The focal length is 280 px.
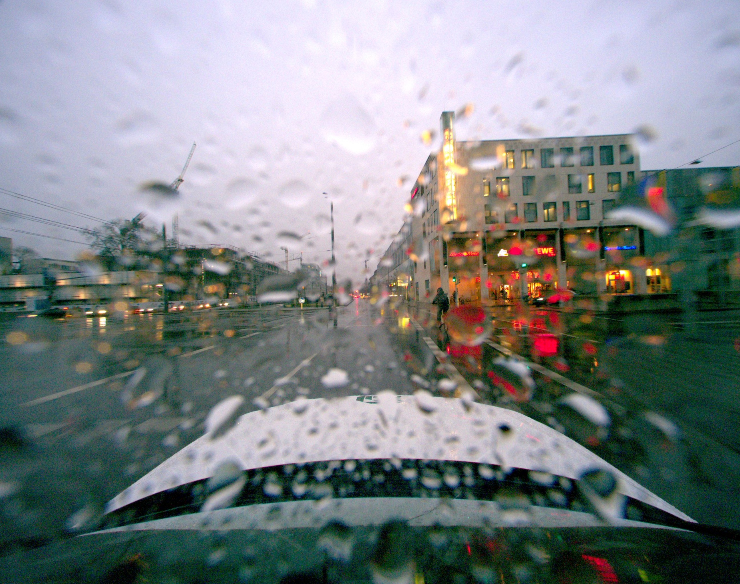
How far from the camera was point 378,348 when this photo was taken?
302 inches

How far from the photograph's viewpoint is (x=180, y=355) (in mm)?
7197

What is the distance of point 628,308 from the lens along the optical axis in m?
14.4

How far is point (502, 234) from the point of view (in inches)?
1514

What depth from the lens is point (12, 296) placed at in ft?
182

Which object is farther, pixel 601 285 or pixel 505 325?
pixel 601 285

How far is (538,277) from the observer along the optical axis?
135 ft

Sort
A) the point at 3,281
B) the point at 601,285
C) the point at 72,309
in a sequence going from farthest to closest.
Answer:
the point at 3,281, the point at 72,309, the point at 601,285

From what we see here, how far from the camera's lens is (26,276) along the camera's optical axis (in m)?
55.5

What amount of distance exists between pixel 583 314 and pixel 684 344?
8.07 m

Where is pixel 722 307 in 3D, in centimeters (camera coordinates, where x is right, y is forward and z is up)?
(1761, 1405, -84)

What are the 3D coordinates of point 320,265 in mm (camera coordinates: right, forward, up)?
(-6005, 30189, 2654)

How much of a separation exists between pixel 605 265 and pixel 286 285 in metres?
39.6

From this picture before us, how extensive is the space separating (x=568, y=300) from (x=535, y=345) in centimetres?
1259

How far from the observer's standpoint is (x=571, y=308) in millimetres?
16855

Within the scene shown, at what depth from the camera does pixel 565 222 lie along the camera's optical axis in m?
35.4

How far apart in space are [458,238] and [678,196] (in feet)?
106

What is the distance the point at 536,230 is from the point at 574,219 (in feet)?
15.7

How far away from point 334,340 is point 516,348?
534cm

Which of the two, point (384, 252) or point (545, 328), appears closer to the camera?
point (545, 328)

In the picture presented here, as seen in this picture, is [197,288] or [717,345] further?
[197,288]

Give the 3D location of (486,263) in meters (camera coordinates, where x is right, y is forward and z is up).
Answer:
(14.00, 34.91, 3.32)

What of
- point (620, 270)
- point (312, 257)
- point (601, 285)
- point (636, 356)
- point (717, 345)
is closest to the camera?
point (636, 356)
